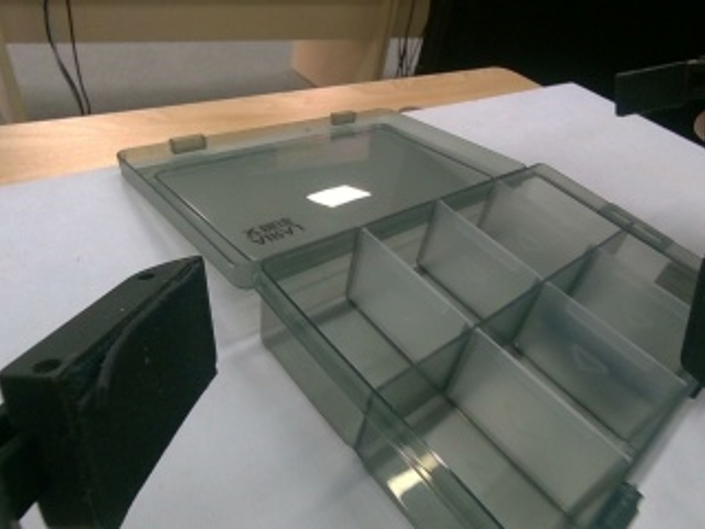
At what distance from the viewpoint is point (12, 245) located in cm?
22.1

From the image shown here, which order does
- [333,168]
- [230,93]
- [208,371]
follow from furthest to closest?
[230,93], [333,168], [208,371]

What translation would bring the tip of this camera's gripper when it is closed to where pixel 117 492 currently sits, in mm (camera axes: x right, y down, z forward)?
(-51, 28, -44)

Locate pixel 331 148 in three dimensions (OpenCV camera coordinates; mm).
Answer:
(-14, -79, 331)

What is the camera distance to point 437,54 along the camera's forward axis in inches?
57.00

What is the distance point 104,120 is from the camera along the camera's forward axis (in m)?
0.356

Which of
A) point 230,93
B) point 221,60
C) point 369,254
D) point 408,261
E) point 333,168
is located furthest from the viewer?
point 221,60

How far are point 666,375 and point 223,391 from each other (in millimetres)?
163

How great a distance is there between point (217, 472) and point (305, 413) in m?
0.035

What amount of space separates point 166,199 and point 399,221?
0.372 feet

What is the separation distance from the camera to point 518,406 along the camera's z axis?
0.527 feet

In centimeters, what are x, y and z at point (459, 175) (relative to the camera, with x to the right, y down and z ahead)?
(7.2, -6.0, 31.9)

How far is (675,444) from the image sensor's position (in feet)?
0.630

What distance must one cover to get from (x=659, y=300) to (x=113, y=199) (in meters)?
0.271

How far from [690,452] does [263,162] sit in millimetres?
268

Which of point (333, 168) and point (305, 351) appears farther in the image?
point (333, 168)

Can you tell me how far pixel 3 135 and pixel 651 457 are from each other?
39.9cm

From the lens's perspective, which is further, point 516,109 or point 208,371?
point 516,109

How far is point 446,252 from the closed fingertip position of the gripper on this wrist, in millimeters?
122

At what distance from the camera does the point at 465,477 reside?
0.169 meters

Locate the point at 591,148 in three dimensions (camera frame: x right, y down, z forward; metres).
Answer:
(0.220, -0.107, 0.422)

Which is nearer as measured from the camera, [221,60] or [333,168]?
[333,168]

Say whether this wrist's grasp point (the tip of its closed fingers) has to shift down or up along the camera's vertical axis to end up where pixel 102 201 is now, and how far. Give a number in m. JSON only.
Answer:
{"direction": "up", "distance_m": 0.034}

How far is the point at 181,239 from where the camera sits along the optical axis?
0.243m

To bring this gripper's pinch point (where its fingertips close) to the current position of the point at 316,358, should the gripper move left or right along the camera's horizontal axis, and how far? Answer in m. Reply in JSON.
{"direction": "left", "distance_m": 0.031}

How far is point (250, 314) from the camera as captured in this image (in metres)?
0.211

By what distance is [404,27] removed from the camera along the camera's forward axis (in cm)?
178.4
